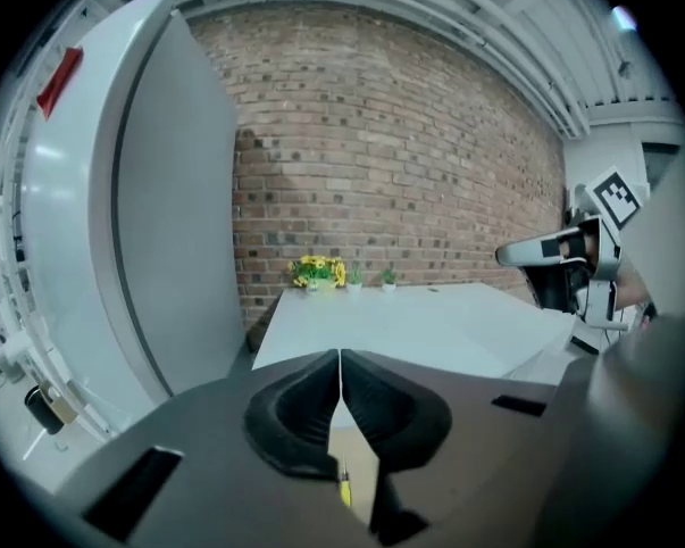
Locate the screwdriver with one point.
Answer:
(344, 490)

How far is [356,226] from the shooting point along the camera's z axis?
740 mm

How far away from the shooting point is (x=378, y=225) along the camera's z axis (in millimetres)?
758

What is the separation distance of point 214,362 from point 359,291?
0.603 m

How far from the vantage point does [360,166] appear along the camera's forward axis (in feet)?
2.183

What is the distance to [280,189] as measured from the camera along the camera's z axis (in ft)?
2.079

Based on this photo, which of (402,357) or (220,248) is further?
(220,248)

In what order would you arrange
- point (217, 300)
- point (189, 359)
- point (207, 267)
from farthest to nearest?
point (217, 300), point (207, 267), point (189, 359)

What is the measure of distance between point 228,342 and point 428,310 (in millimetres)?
766

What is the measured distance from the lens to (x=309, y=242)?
0.722 metres

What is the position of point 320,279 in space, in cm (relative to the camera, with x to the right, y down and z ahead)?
(-8.1, 2.0, 64.0)

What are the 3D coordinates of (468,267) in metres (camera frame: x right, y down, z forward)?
(0.786, -0.034, 0.938)

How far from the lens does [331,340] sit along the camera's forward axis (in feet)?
1.437

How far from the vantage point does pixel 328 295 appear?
2.365ft

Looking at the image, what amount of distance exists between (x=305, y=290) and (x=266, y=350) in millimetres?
393

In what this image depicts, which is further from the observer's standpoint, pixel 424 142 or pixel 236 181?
pixel 424 142

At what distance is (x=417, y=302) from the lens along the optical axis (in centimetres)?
68.3

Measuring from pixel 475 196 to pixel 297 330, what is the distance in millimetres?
1149
